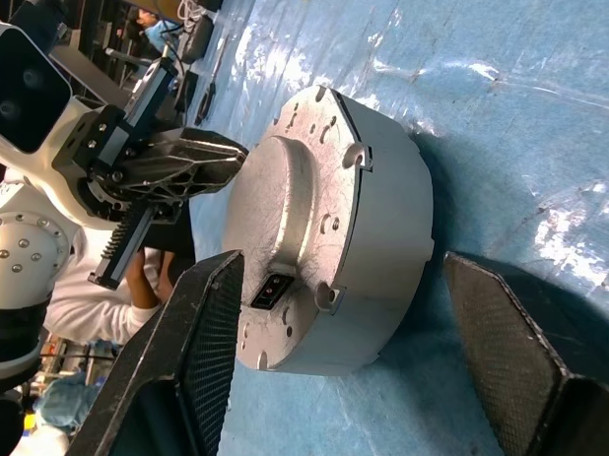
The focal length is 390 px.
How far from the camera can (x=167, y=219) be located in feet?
0.669

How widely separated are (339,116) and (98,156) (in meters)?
0.122

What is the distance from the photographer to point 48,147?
0.588ft

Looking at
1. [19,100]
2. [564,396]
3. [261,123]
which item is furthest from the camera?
[261,123]

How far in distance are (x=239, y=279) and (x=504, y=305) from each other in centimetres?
6.2

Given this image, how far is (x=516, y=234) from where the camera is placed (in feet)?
0.306

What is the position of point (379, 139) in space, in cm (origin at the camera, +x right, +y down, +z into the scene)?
(2.1, -2.4, 10.6)

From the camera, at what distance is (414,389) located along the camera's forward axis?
110 millimetres

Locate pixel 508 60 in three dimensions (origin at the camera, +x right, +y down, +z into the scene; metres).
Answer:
(0.056, -0.046, 0.106)

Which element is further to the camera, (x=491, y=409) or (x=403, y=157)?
(x=403, y=157)

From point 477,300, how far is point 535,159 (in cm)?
3.8

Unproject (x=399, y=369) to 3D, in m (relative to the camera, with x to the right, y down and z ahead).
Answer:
(0.028, 0.043, 0.116)

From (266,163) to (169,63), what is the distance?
11.9cm

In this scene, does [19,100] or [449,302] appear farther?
[19,100]

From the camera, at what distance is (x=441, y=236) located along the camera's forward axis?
113 mm

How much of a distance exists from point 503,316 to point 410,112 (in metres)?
0.087

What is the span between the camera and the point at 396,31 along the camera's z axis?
6.32 inches

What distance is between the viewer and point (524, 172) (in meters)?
0.095

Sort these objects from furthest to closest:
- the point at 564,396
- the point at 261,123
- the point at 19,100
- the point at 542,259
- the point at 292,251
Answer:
the point at 261,123 > the point at 19,100 > the point at 292,251 > the point at 542,259 > the point at 564,396

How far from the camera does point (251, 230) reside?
0.409 ft

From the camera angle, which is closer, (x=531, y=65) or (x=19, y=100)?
(x=531, y=65)

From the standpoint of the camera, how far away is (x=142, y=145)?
178 mm

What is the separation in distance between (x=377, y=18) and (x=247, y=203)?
4.39 inches
